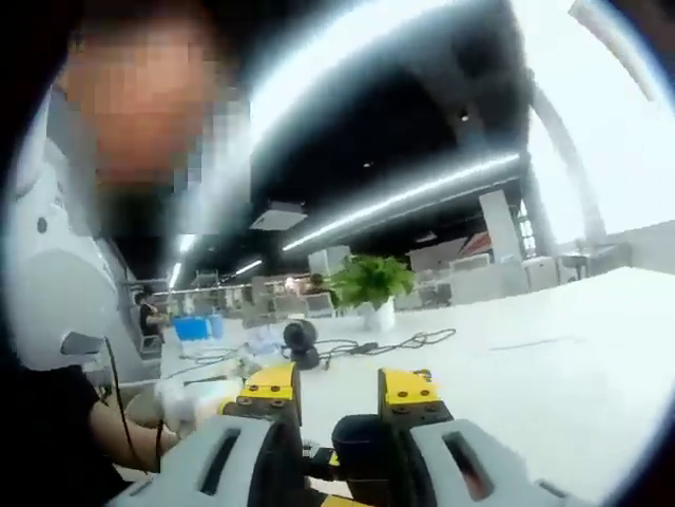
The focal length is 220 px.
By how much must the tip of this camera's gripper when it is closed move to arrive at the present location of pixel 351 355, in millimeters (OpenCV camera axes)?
(0, 224, 494)

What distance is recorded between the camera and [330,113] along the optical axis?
2004 mm

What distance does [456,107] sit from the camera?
1.94 metres

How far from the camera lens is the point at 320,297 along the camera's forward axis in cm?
350.1

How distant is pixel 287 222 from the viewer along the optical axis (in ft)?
13.55

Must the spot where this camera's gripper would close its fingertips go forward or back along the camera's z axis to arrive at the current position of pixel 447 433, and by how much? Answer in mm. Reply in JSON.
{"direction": "back", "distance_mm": 79}

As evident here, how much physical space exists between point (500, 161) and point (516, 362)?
4.02 m

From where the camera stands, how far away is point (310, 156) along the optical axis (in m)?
2.67

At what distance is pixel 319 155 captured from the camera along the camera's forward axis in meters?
2.69

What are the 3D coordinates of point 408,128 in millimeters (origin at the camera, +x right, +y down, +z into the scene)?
(747, -1630, 2340)

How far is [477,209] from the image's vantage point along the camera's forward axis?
4.49m

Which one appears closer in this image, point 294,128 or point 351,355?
point 351,355

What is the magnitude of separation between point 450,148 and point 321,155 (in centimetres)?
188.3

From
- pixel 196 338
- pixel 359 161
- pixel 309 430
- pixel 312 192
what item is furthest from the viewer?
pixel 312 192

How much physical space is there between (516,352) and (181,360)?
1100 millimetres

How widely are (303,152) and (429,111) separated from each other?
1638 millimetres

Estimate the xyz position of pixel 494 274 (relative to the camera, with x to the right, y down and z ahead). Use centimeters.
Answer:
(90.8, 8.3, 117.9)

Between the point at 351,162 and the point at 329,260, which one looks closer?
the point at 351,162

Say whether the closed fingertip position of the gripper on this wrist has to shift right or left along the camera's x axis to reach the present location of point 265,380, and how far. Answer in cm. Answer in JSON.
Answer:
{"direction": "left", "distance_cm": 4.7}

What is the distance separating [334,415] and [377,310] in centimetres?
61.7

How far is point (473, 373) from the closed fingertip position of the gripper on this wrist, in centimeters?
32.9

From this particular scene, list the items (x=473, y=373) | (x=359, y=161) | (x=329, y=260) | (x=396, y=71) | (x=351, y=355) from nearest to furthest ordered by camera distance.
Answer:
(x=473, y=373) < (x=351, y=355) < (x=396, y=71) < (x=359, y=161) < (x=329, y=260)

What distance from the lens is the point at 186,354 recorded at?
0.77m

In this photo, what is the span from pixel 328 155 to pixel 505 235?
3.90 m

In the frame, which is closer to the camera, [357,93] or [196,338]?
[196,338]

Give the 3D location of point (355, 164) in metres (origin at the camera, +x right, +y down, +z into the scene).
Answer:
(0.113, -1.371, 2.979)

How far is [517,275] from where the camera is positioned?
1.06m
